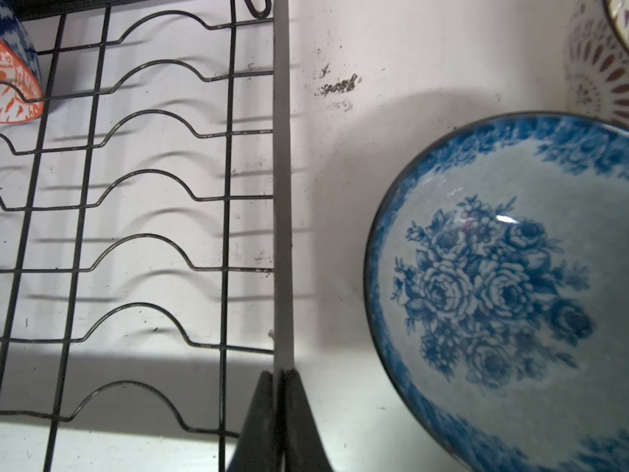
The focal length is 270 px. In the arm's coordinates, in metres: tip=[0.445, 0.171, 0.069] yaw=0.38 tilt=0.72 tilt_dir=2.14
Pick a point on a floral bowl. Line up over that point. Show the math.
Floral bowl: at (512, 259)
Going straight down, the gripper lands at: (292, 354)
Offset right in the picture ≈ 0.110 m
Offset up in the picture ≈ 0.044 m
Picture right, in the arm's axes = (cos(yaw), sin(yaw)) = (cos(0.38), sin(0.38)) = (0.929, 0.371)
Picture up, in the arm's axes = (-sin(yaw), cos(yaw)) = (-0.371, 0.929)
Move = offset right × picture right + offset up × picture up = 0.110 × (0.929, 0.371) + 0.044 × (-0.371, 0.929) = (0.086, 0.082) m
Target = tip + move = (0.445, 0.171) + (0.086, 0.082) = (0.531, 0.253) m
Length of the move = √(0.086² + 0.082²) = 0.119 m
Lined up already (within 0.02 m)? 0.119 ≥ 0.02, so no
